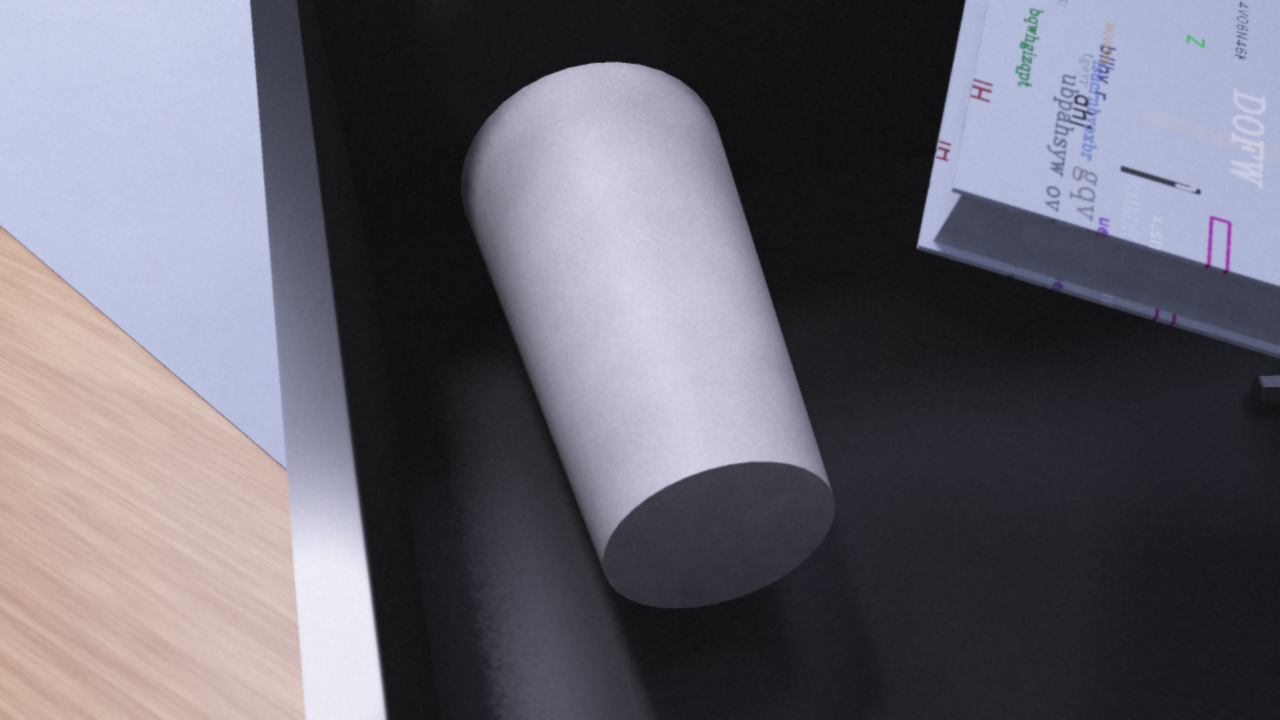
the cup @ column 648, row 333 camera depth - 0.25 m.
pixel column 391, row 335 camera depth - 0.33 m.
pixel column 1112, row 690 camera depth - 0.26 m.
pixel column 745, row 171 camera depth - 0.36 m.
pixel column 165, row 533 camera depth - 0.29 m.
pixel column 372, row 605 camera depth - 0.14 m.
